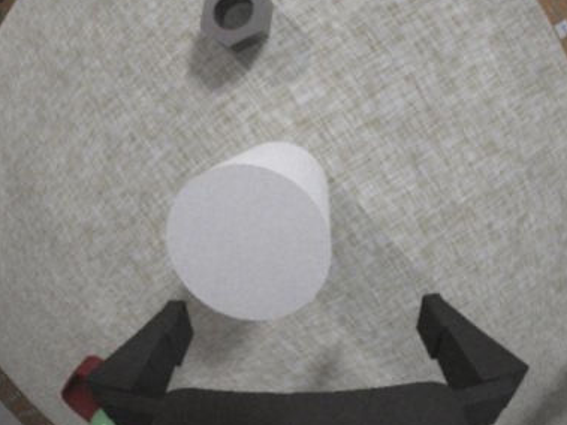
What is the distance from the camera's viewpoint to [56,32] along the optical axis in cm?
15.4

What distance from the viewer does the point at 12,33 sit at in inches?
6.17

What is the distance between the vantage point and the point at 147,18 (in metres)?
0.15

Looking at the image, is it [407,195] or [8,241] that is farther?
[8,241]

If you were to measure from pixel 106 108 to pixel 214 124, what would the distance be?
0.244 ft

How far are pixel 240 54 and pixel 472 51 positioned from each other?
12.4 cm

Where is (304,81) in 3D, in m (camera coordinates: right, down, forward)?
(0.010, -0.066, 0.149)

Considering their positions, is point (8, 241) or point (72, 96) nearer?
point (72, 96)

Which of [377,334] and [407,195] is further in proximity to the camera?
[377,334]

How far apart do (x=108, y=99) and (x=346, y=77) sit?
140 millimetres

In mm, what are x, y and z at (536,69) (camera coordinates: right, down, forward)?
(144, -82, 126)

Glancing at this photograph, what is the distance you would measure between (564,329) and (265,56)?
30.3cm

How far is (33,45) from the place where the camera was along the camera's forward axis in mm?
158

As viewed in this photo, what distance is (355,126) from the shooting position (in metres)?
0.15

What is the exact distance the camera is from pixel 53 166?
0.603 feet

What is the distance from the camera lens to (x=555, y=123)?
0.437 feet

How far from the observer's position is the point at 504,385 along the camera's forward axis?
66 millimetres
